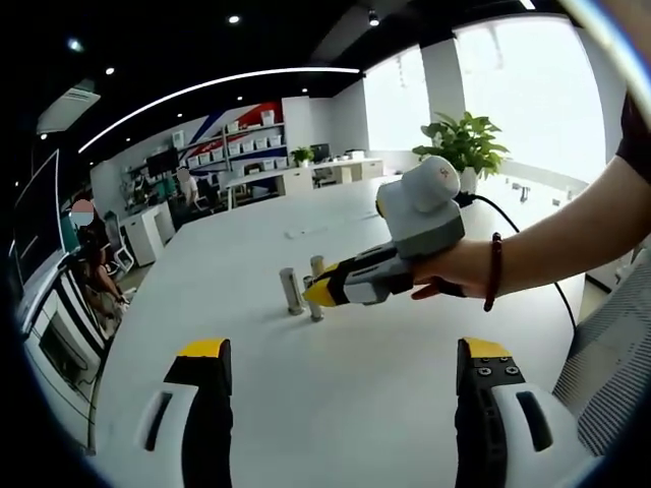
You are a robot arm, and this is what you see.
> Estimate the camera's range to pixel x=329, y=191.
Around 104.9 cm
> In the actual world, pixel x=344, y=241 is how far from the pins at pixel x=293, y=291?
Around 23.8 cm
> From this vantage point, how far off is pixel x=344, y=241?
Around 48.5 cm
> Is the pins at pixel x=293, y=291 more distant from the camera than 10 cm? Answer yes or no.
Yes
